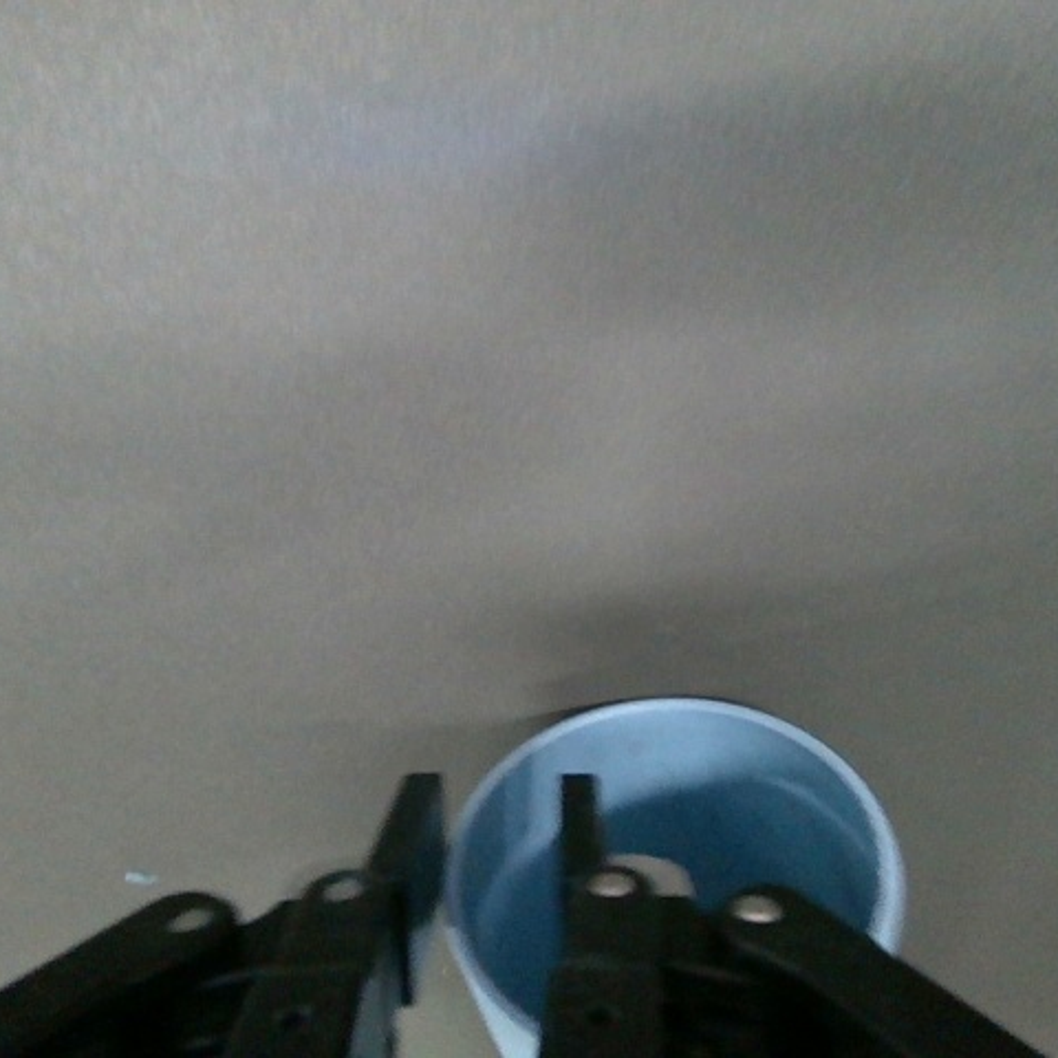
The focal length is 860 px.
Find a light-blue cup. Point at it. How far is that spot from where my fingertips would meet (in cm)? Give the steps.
Where the fingertips would meet: pixel (502, 861), depth ≈ 16.4 cm
Light-blue cup: pixel (726, 792), depth ≈ 17.6 cm
Ahead = object depth - fingertip depth = 17.6 - 16.4 = 1.2 cm
Right of the fingertips ≈ 4.6 cm
Down from the fingertips ≈ -1.0 cm
Distance = √(ahead² + right² + down²) = √(1.2² + 4.6² + (-1.0)²) = 4.9 cm
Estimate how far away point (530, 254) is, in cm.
14.9
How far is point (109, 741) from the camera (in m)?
0.20
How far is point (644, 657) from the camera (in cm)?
18.3
